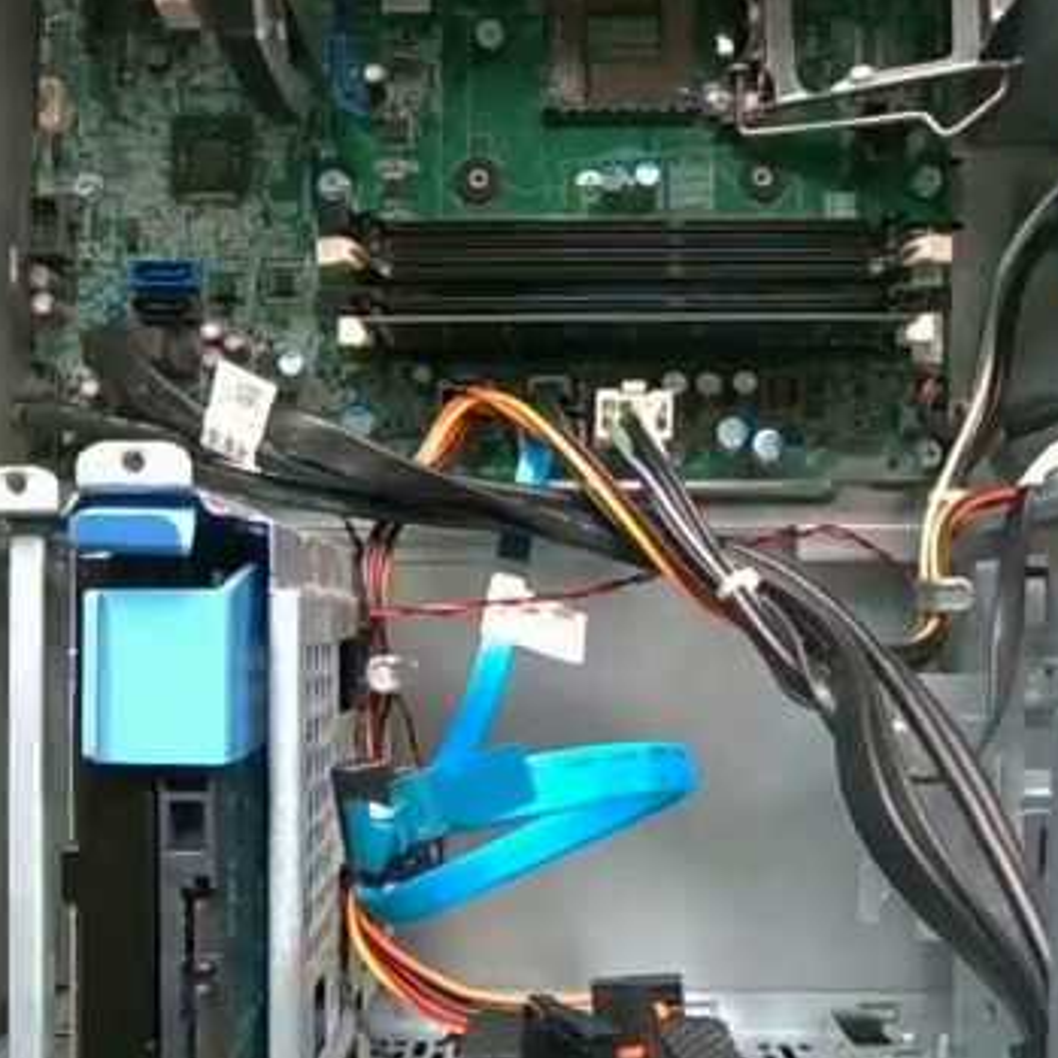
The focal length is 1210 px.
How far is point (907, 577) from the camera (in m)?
0.32
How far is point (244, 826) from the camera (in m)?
0.19
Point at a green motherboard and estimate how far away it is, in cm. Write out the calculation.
Position in the image: (504, 156)
Edge pixels: (37, 177), (953, 177)
Apparent size = 953 - 37 = 916 px
Physical size ~ 24.2 cm
Depth = focal length * physical size / apparent size = 1210 * 24.2 / 916 = 32.0 cm
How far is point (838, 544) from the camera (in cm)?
31.9
